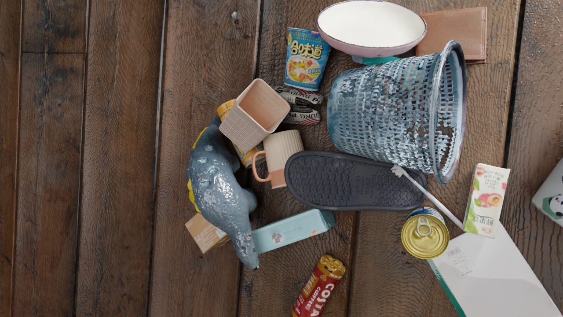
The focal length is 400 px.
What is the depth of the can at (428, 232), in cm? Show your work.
Edge pixels: (425, 207), (425, 259)
Actual size ≈ 9.3 cm
Apparent size = 259 − 207 = 52 px
Depth = focal length × actual size ÷ apparent size = 400 × 9.3 ÷ 52 = 71.5 cm
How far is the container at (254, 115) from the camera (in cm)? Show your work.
Edge pixels: (276, 91), (231, 141)
Actual size ≈ 13.1 cm
Apparent size = √((276 − 231)² + (141 − 91)²) = 67 px
Depth = focal length × actual size ÷ apparent size = 400 × 13.1 ÷ 67 = 78.2 cm
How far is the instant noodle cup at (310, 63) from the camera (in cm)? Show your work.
Edge pixels: (308, 30), (308, 90)
Actual size ≈ 12.0 cm
Apparent size = 90 − 30 = 60 px
Depth = focal length × actual size ÷ apparent size = 400 × 12.0 ÷ 60 = 80.0 cm
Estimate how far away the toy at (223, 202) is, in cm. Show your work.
Edge pixels: (198, 135), (259, 267)
Actual size ≈ 29.2 cm
Apparent size = √((259 − 198)² + (267 − 135)²) = 145 px
Depth = focal length × actual size ÷ apparent size = 400 × 29.2 ÷ 145 = 80.6 cm
